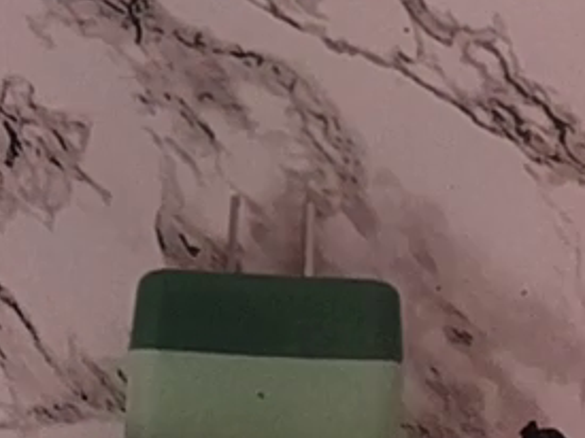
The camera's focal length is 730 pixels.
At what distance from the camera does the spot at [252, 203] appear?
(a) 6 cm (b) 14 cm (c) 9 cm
b
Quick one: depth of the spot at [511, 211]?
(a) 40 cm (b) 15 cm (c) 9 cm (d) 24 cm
b
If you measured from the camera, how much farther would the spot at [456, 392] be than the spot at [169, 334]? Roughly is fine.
3 cm.
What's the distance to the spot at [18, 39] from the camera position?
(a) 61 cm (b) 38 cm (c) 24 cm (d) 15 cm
d
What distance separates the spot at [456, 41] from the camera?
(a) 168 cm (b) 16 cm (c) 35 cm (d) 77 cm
b
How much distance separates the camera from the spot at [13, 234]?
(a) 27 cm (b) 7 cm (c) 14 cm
c
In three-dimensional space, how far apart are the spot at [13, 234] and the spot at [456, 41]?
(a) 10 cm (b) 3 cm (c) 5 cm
a
